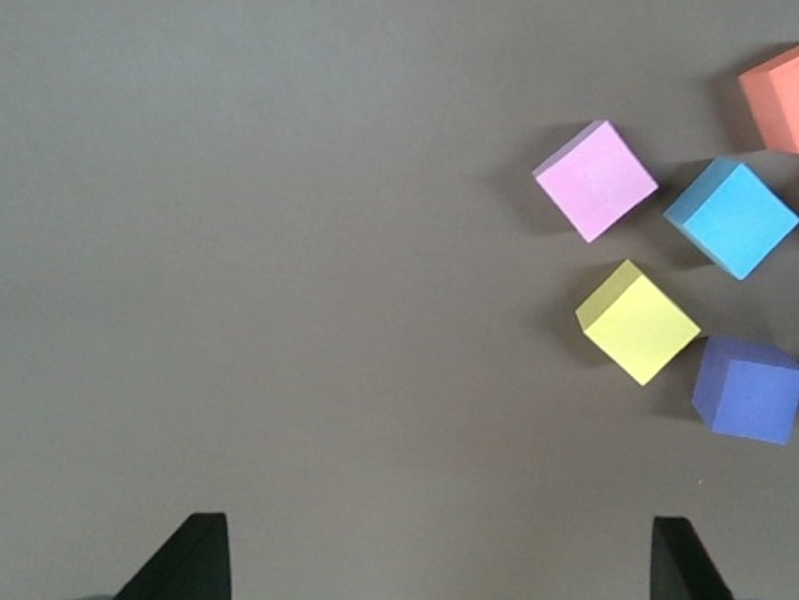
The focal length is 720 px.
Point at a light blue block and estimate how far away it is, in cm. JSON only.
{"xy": [727, 212], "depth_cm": 51.0}
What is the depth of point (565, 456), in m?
0.618
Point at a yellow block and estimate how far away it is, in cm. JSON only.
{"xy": [633, 323], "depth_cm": 52.7}
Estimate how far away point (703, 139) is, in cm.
55.7
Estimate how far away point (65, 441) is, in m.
0.621
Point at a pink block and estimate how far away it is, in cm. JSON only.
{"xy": [596, 180], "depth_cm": 50.3}
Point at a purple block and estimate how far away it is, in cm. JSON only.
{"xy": [748, 389], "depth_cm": 54.0}
